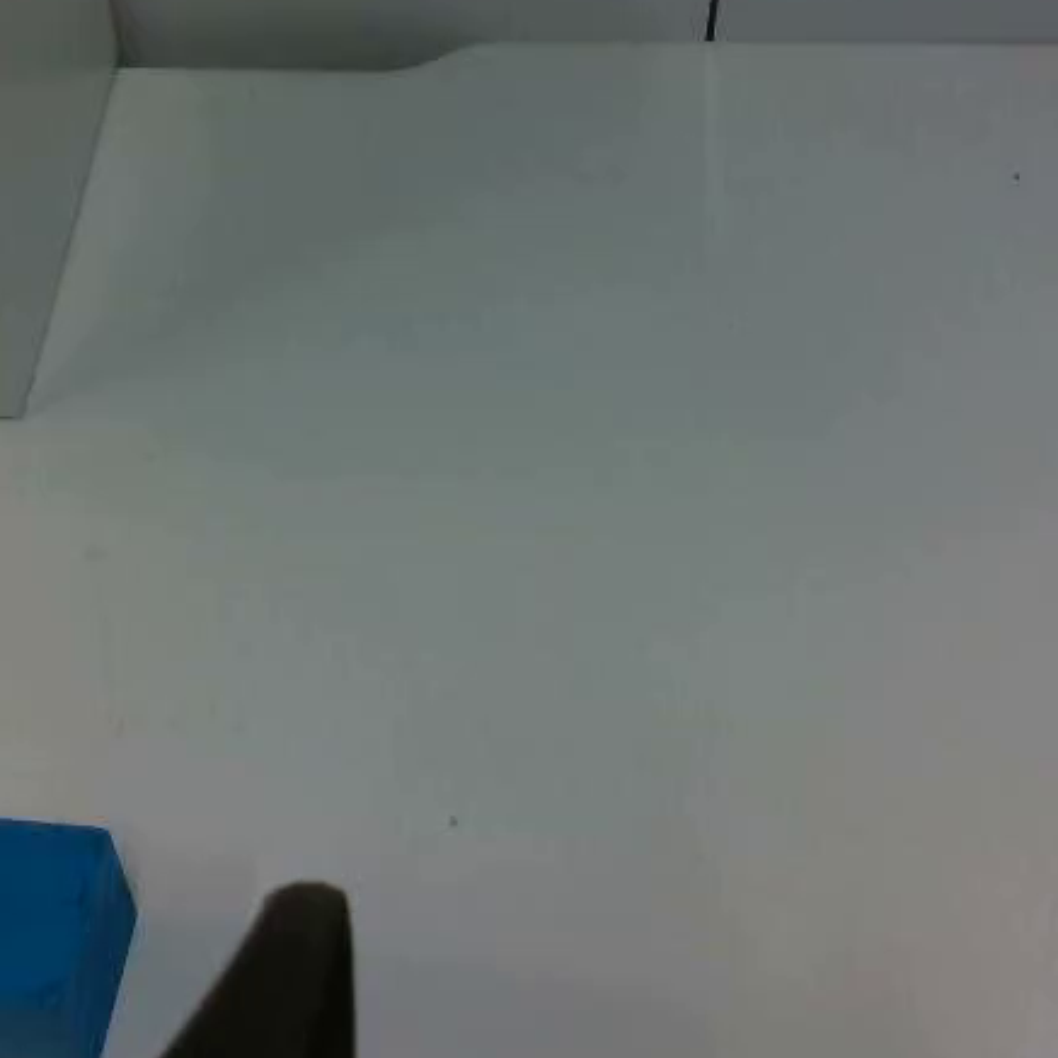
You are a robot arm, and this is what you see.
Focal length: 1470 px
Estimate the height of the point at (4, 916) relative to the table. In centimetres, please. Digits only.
4.8

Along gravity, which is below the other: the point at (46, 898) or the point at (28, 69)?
point at (46, 898)

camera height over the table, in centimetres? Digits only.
38.2

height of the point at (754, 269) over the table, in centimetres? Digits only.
0.0

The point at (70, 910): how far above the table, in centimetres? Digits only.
4.8

